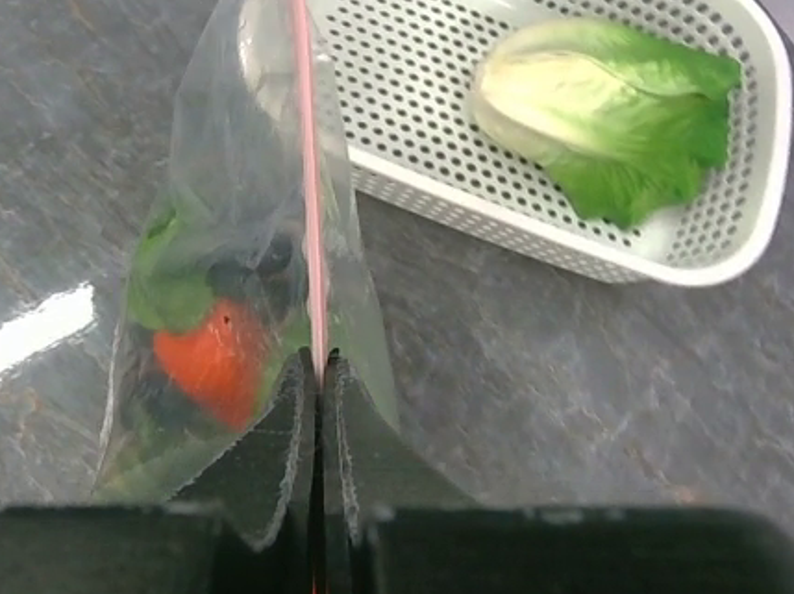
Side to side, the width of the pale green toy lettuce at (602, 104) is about 4.9 in.
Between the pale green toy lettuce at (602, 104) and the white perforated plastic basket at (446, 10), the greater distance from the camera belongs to the white perforated plastic basket.
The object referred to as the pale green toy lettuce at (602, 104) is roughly 7.0 in long.
